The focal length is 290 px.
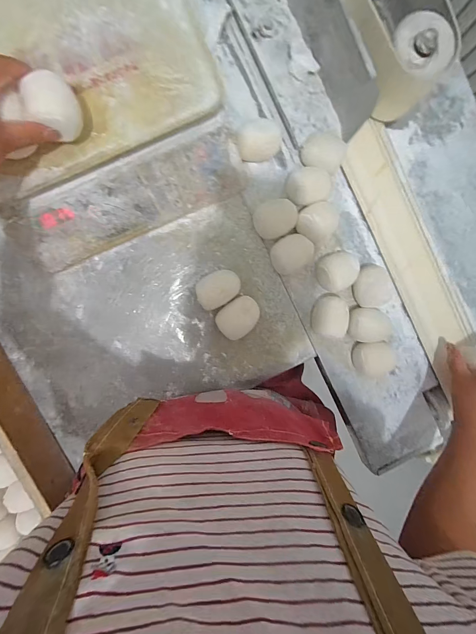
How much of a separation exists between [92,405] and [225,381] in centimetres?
22.0

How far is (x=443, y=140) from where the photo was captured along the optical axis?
0.47m

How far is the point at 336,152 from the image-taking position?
429 mm

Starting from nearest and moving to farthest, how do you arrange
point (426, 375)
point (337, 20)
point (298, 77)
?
point (337, 20) < point (298, 77) < point (426, 375)

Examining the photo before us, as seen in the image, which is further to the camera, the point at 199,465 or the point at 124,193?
the point at 124,193

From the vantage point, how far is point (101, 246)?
17.40 inches

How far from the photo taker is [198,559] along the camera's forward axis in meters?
0.21

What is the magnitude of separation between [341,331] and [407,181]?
0.26m

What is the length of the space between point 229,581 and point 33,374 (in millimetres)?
431

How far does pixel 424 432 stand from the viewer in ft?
1.67

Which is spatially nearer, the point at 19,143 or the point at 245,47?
the point at 19,143

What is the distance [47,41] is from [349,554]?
0.59 meters

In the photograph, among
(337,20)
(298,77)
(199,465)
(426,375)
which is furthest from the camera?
(426,375)

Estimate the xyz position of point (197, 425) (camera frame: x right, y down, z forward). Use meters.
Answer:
(-0.046, 0.123, 0.331)

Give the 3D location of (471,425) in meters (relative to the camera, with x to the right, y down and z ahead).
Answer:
(0.316, 0.147, 0.396)

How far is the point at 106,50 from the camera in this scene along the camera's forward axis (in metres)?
0.34

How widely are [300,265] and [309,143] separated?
6.94 inches

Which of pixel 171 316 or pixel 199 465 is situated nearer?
pixel 199 465

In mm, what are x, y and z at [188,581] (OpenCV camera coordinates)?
(-34, 180, 199)

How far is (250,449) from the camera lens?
300mm

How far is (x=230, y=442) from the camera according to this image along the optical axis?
304mm

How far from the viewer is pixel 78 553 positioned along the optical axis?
0.671 feet

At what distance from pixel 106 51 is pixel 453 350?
61.1 centimetres
